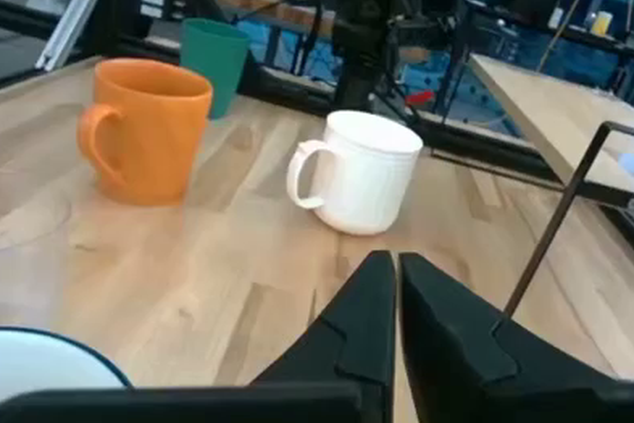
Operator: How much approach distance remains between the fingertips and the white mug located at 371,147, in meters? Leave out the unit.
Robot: 0.307
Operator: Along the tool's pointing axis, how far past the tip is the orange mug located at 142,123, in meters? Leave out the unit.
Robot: 0.272
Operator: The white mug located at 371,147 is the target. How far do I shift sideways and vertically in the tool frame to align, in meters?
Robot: 0.001 right; 0.067 down
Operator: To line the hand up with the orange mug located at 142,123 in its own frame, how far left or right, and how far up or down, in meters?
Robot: 0.166 left; 0.038 down
